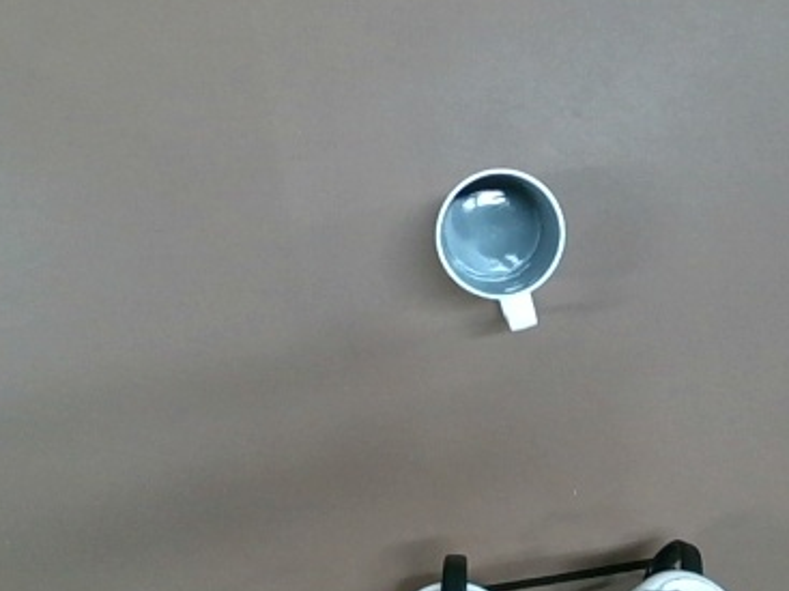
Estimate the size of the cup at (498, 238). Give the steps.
True size ~ 8.7 cm
Edge pixels: (477, 294), (523, 173)
Apparent size = sqrt((523 - 477)**2 + (294 - 173)**2) = 129 px
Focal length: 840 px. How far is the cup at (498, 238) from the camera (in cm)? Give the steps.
Depth = focal length * true size / apparent size = 840 * 8.7 / 129 = 56.7 cm
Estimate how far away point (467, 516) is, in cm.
64.2
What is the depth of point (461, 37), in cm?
59.8
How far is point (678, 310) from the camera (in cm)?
62.1
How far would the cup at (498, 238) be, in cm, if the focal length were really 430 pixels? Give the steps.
Depth = focal length * true size / apparent size = 430 * 8.7 / 129 = 29.0 cm
